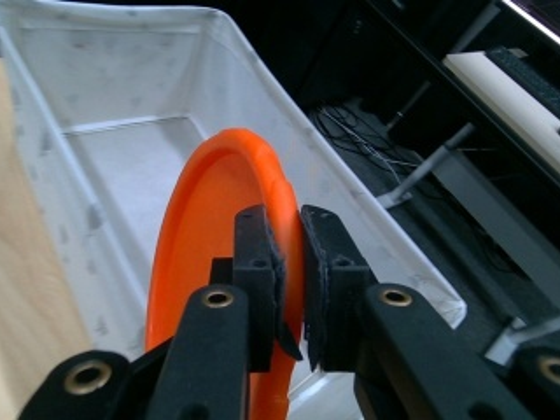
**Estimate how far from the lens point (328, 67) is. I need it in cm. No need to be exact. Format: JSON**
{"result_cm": 187}

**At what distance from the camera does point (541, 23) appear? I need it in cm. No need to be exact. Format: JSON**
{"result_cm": 162}

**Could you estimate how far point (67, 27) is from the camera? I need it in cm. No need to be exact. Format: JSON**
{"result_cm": 42}

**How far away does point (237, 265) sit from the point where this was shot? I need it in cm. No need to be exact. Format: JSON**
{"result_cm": 8}

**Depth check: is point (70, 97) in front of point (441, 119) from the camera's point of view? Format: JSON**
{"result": true}

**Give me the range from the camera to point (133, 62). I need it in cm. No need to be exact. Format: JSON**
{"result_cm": 50}

